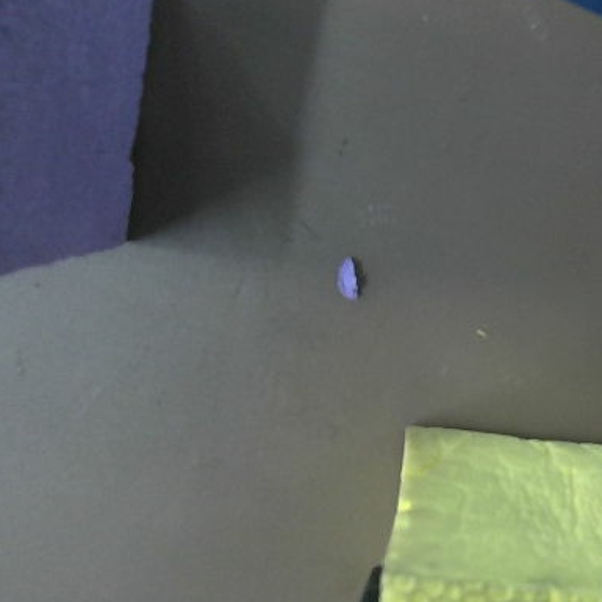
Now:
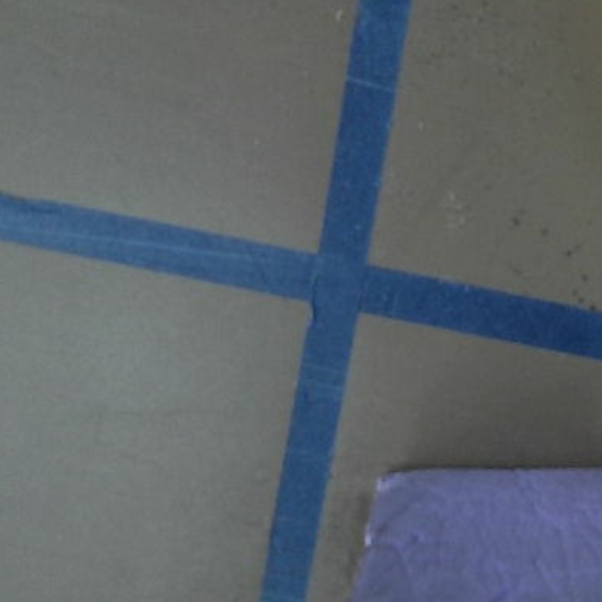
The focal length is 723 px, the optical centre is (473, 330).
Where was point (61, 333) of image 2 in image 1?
out of view
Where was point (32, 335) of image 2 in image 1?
out of view
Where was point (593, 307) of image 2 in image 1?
out of view
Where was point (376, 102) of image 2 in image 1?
out of view
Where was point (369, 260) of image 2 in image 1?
out of view
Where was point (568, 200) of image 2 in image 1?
out of view
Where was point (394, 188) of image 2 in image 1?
out of view
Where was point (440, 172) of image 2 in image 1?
out of view
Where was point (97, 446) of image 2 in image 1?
out of view
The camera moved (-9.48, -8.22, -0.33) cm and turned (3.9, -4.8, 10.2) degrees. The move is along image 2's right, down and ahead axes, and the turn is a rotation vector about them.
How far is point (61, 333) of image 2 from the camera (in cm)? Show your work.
In image 1: out of view, so can't triangulate
Depth by eye ≈ 15.4 cm
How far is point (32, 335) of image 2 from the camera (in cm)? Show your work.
In image 1: out of view, so can't triangulate
Depth by eye ≈ 15.4 cm
